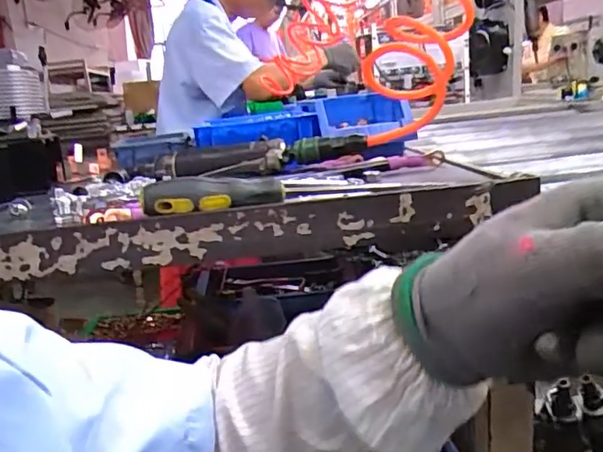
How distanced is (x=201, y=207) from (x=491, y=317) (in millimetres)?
243

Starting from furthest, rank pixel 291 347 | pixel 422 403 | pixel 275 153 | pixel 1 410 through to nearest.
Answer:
pixel 275 153 → pixel 291 347 → pixel 422 403 → pixel 1 410

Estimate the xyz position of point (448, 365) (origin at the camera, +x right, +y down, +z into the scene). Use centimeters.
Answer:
(6.9, 6.6, 27.1)

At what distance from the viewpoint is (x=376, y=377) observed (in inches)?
10.93

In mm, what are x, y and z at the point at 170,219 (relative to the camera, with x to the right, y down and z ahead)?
(-97, -5, 413)

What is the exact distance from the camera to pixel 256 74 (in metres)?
1.266

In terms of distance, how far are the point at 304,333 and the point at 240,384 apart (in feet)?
0.210

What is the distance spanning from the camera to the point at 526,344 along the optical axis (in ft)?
0.781

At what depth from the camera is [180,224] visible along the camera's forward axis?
0.415 metres

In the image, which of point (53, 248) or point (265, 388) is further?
point (53, 248)

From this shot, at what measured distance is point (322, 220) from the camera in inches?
16.72

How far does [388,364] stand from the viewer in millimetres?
278

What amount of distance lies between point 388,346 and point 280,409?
0.313 ft

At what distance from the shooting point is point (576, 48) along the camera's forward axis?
227.7 cm

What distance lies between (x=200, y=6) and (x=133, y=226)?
3.943 ft

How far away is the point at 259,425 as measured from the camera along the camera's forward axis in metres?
0.342

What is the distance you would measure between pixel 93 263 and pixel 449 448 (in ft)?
1.337

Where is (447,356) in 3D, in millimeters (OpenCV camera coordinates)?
(67, 60, 266)

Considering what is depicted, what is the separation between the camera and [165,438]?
31.4 cm

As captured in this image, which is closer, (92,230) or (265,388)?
(265,388)

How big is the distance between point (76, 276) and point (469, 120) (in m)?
1.185

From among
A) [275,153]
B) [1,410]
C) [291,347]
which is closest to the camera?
[1,410]

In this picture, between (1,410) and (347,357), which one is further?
(347,357)
